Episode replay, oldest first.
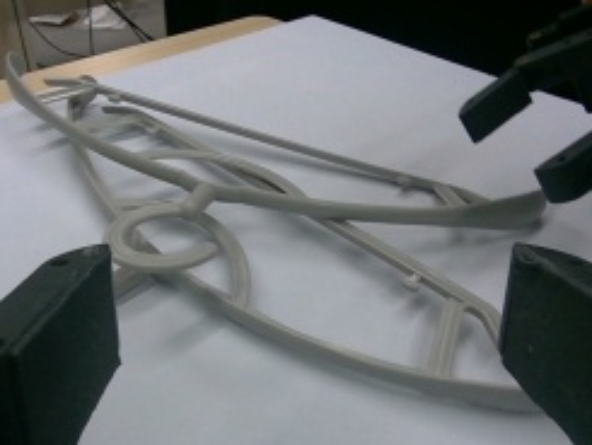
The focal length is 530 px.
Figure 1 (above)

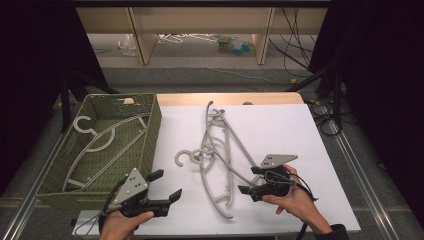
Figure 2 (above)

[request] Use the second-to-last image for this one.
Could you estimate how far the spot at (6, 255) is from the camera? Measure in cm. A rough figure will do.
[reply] roughly 30 cm
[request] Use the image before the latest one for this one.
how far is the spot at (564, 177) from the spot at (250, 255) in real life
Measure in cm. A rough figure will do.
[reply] roughly 17 cm
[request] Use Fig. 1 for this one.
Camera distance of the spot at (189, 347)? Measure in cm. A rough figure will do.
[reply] roughly 26 cm
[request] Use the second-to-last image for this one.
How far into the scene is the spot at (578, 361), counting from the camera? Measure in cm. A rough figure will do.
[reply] roughly 8 cm
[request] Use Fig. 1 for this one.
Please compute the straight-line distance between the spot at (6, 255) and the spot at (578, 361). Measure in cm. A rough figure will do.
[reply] roughly 30 cm
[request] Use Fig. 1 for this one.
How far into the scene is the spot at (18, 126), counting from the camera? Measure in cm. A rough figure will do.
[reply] roughly 41 cm
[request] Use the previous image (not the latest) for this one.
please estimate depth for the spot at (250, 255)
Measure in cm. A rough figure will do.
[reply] roughly 32 cm
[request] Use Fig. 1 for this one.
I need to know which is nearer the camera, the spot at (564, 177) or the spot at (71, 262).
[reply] the spot at (71, 262)
